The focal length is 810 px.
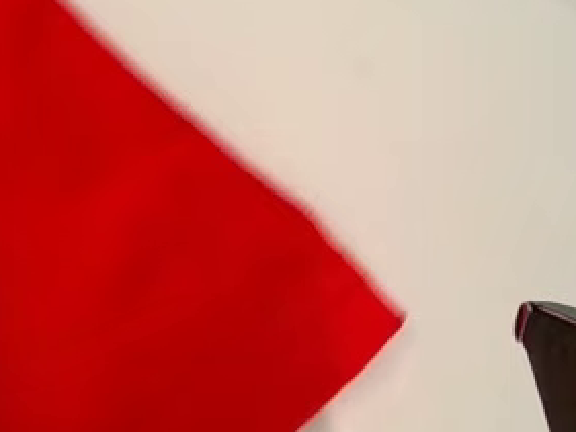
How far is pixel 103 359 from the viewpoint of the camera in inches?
5.30

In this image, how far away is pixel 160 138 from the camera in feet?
0.538

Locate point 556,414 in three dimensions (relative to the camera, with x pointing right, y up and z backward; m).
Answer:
(0.031, -0.023, -0.096)

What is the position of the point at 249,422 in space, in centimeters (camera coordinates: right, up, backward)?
(-0.7, -3.6, -13.9)

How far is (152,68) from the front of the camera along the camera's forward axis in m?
0.172

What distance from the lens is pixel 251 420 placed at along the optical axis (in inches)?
5.49

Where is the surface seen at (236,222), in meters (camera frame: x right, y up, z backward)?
(-0.010, -0.001, -0.158)

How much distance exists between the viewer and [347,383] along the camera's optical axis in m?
0.147

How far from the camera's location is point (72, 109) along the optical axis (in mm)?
162

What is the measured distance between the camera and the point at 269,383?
144 mm

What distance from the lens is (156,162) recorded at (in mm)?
160

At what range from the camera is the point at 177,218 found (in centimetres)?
15.5
